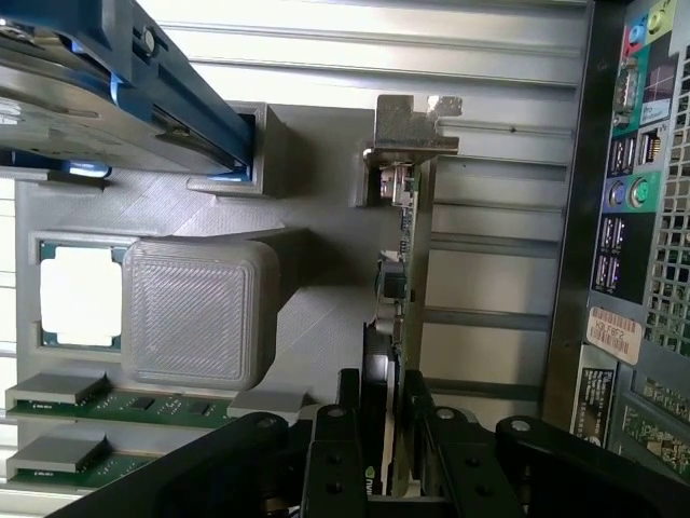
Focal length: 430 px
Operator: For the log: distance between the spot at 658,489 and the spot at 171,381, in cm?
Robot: about 9.4 cm
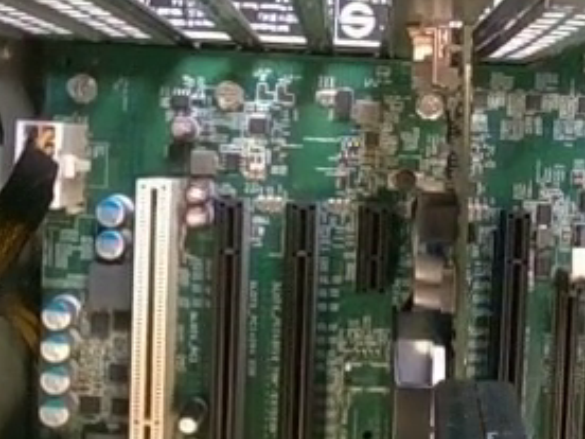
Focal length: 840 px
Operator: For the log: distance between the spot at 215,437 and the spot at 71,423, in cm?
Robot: about 4.2 cm
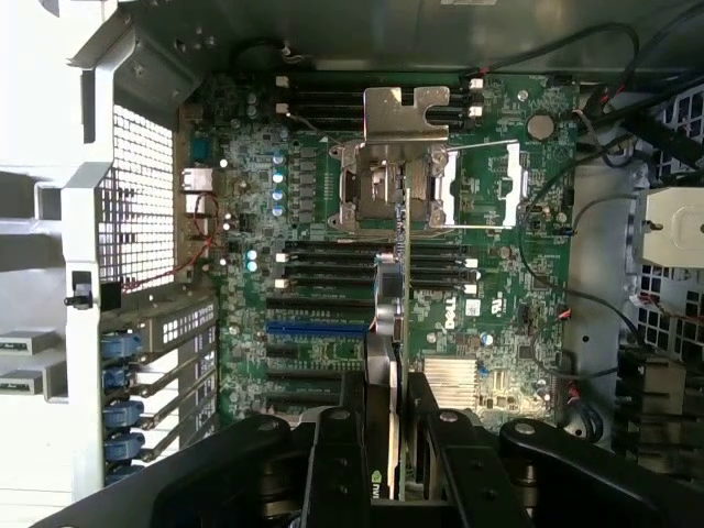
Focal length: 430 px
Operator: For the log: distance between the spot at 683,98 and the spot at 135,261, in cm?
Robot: about 39.4 cm
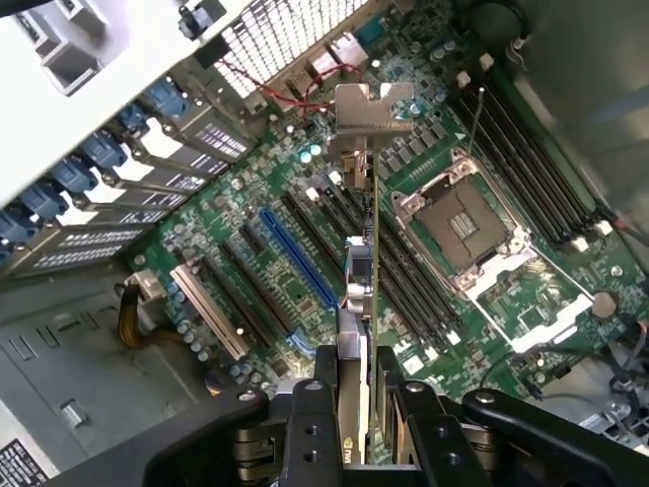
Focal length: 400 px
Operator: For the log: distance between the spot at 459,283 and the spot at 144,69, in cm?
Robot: about 24.5 cm
